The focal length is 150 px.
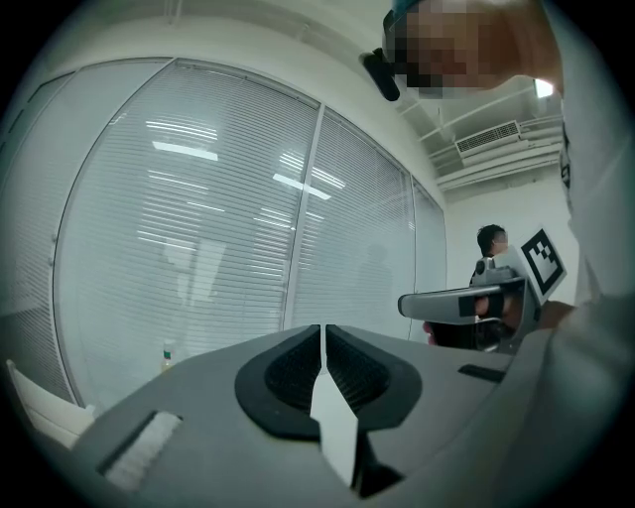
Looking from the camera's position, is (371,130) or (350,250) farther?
(371,130)

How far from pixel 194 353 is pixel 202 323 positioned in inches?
5.25

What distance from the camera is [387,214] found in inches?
39.80

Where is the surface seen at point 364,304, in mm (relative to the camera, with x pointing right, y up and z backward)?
(269, -299, -839)

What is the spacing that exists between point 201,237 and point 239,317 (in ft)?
1.102

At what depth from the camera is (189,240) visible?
440mm

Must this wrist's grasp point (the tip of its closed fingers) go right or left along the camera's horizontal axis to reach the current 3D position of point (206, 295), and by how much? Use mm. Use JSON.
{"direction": "left", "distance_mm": 418}

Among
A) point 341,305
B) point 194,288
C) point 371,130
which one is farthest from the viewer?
point 371,130

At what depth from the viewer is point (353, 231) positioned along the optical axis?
0.825 metres

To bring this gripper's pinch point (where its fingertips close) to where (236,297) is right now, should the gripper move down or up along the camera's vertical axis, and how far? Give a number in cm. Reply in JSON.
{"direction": "down", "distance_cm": 11.4}

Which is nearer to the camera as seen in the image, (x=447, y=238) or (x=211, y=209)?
(x=211, y=209)

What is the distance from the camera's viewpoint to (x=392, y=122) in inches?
50.23

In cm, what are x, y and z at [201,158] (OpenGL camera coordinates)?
(-47.6, 38.9, -45.5)

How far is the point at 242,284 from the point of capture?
0.534 meters

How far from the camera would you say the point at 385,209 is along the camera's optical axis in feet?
3.284

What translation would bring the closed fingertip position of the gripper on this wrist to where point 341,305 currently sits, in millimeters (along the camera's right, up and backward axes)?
(111, -217, -647)

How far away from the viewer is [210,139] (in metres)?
0.467

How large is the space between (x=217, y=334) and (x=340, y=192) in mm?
891

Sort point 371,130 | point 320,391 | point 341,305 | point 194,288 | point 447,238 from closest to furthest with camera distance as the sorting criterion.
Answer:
point 194,288 → point 320,391 → point 341,305 → point 371,130 → point 447,238

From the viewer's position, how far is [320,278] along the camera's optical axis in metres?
0.704

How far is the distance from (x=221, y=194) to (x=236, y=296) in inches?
15.67

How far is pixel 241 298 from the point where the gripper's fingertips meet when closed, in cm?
53.3

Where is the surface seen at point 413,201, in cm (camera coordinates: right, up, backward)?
(90.2, 49.7, -125.6)

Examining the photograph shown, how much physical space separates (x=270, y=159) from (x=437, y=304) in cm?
76.4

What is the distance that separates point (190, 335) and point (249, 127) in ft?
3.062

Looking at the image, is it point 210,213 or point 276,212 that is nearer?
point 210,213

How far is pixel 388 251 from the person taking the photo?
0.980 m
